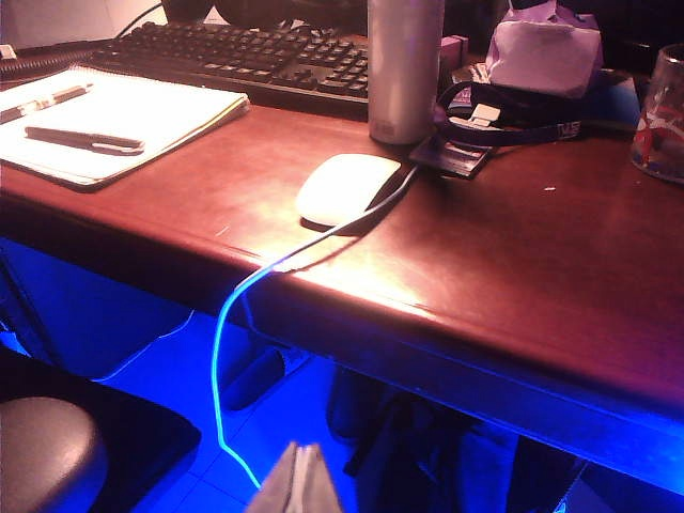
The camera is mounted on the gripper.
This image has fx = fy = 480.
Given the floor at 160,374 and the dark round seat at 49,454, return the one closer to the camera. dark round seat
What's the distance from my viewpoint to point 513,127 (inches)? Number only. 19
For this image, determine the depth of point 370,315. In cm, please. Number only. 30
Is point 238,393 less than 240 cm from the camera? yes
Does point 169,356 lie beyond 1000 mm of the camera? yes
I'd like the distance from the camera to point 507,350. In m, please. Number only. 0.26
